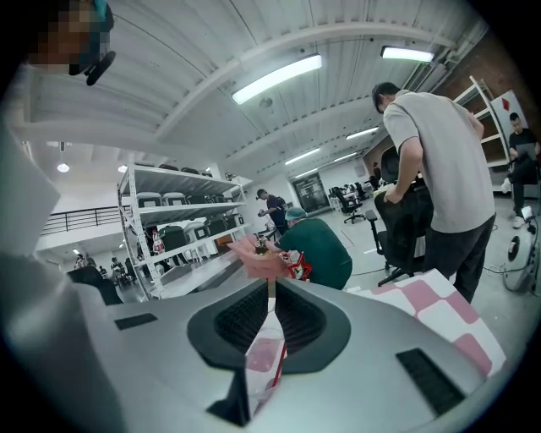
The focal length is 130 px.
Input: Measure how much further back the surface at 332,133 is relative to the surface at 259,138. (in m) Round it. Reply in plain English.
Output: My estimate is 0.6 m.
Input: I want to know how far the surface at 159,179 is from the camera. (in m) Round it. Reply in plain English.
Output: The surface at 159,179 sits about 1.2 m away.
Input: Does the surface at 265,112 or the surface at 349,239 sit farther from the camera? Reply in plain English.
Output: Probably the surface at 349,239.
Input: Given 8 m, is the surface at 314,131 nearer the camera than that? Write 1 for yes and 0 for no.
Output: 1
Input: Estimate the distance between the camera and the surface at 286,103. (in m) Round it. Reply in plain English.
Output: Maybe 2.0 m.
